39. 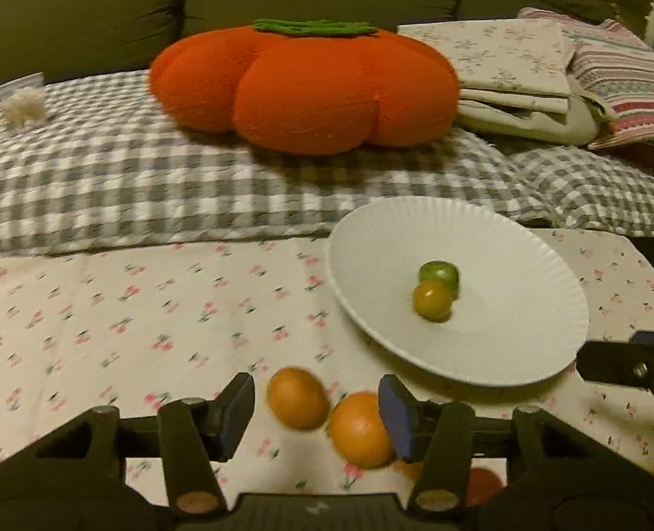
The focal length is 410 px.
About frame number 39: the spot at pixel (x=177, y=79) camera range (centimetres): 34
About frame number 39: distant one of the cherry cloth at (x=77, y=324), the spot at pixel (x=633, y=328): spot at pixel (x=633, y=328)
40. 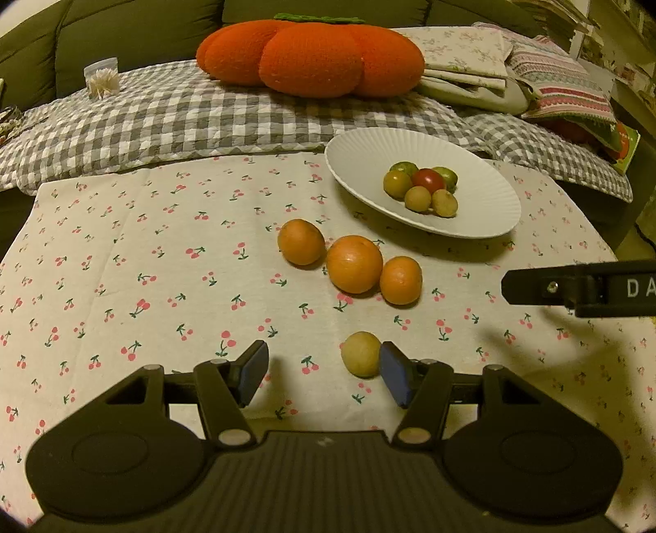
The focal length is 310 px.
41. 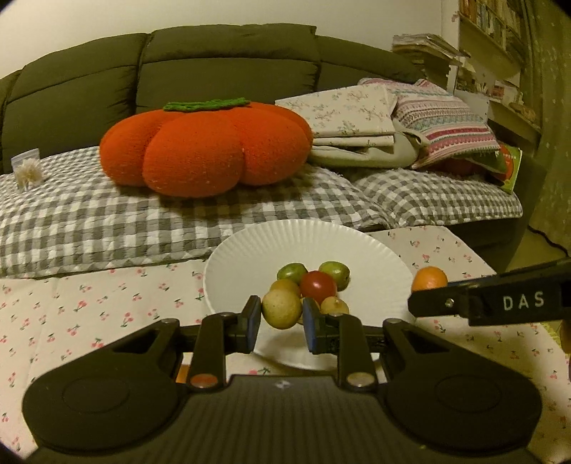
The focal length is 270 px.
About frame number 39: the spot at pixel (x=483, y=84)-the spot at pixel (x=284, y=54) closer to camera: spot at pixel (x=284, y=54)
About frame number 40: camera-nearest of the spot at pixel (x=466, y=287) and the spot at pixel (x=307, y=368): spot at pixel (x=307, y=368)
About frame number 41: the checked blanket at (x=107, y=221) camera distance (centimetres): 29
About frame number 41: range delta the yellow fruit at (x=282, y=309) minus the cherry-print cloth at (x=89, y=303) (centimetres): -9
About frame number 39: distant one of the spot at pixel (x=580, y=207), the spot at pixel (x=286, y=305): spot at pixel (x=580, y=207)
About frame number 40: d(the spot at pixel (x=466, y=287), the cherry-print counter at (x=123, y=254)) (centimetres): 30
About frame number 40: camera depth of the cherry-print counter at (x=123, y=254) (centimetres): 23
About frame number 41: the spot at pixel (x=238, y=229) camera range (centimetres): 33
